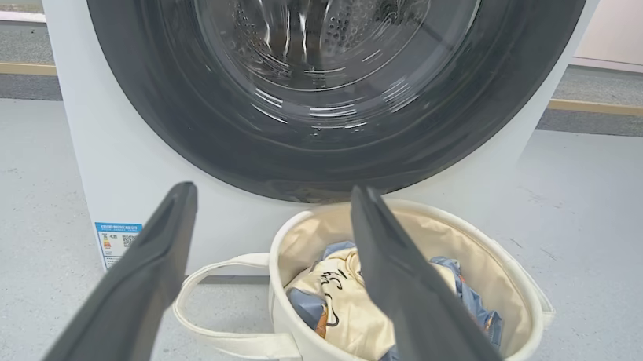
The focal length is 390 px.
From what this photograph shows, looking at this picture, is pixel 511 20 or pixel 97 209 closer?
pixel 511 20

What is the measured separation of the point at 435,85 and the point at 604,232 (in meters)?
0.779

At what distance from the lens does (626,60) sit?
1.592 metres

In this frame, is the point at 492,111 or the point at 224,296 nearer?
the point at 492,111

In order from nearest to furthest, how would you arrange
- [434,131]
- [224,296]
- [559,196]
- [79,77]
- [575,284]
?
[79,77], [434,131], [224,296], [575,284], [559,196]

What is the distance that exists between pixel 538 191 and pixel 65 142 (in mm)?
1230

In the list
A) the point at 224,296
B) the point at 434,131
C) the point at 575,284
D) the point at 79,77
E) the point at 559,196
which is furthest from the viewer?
the point at 559,196

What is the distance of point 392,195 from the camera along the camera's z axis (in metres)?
0.584

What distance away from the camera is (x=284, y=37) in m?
0.451

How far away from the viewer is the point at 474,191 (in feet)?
1.975

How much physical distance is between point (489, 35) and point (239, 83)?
0.924 feet

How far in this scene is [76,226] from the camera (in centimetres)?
71.7

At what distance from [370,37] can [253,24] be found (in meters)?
0.142

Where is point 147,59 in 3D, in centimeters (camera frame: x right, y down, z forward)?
(-17.6, -12.2, 37.0)

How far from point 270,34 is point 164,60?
12.9 centimetres

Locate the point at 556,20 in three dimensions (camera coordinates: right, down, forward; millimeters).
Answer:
(238, -164, 399)

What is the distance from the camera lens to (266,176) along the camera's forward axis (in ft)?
1.562

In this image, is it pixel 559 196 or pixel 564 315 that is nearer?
pixel 564 315

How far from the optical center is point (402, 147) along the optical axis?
0.483 meters

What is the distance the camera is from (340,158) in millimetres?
484

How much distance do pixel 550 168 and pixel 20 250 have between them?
4.343 feet

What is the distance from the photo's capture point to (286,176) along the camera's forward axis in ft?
1.579

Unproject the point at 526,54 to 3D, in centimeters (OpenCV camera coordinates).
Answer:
(21.8, -13.5, 42.1)
